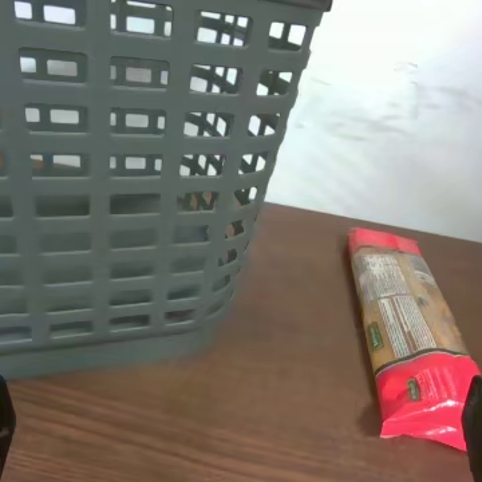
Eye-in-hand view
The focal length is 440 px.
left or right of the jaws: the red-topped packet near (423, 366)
Right

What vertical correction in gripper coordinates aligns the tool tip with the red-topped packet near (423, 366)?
Down by 5.7 in

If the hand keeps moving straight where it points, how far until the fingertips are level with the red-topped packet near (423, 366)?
Roughly 7.0 in

